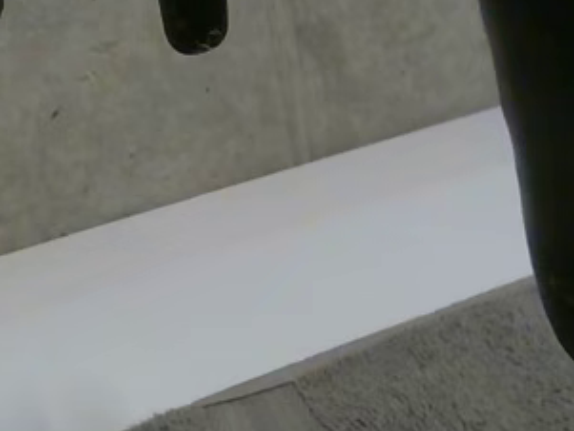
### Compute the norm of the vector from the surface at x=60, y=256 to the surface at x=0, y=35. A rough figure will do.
About 18 centimeters.

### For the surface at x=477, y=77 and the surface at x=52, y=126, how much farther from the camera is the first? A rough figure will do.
16 centimeters behind.

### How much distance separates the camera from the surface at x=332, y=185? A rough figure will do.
It's about 61 centimeters away.

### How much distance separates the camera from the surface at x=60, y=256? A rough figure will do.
57 centimeters.

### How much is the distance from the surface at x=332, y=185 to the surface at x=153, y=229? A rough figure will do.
Roughly 15 centimeters in a straight line.

